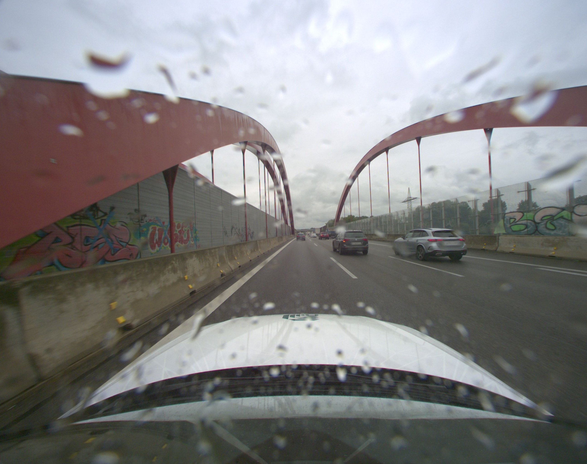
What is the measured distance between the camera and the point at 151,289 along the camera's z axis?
4045 millimetres

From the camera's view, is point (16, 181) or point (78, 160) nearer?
point (16, 181)

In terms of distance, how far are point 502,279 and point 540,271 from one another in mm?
2661

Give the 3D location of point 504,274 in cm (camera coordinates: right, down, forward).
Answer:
(678, 143, 719)

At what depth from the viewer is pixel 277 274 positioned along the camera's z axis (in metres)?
7.96

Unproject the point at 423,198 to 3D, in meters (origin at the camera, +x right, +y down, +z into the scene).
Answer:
(15.42, -3.88, 26.92)

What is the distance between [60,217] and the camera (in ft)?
11.4

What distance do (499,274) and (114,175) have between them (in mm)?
11066

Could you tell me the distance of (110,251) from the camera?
6.41 metres

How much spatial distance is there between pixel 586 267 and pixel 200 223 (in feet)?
54.2

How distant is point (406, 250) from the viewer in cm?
1274

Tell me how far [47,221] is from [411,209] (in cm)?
2954

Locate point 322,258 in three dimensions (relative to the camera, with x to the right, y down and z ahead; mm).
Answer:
(1431, 1568, 12714)

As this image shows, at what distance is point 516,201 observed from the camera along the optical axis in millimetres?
13639

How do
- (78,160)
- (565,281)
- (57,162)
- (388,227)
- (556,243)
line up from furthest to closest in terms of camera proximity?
(388,227), (556,243), (565,281), (78,160), (57,162)

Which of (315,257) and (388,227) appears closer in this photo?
(315,257)

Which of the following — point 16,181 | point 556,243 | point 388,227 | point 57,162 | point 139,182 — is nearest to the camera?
point 16,181

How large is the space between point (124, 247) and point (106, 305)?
4.73 meters

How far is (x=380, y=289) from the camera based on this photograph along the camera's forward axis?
5718mm

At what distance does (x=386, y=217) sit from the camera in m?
34.9

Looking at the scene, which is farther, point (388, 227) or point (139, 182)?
point (388, 227)

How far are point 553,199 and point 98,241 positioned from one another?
66.4ft

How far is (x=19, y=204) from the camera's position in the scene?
2.98m
